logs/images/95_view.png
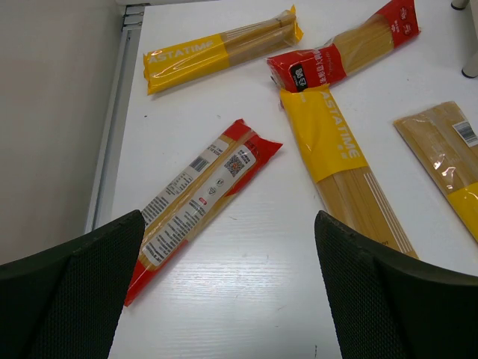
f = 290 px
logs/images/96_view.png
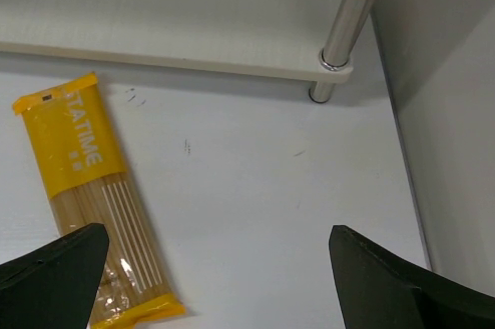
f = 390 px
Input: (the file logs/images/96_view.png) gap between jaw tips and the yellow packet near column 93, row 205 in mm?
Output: 265 millimetres.
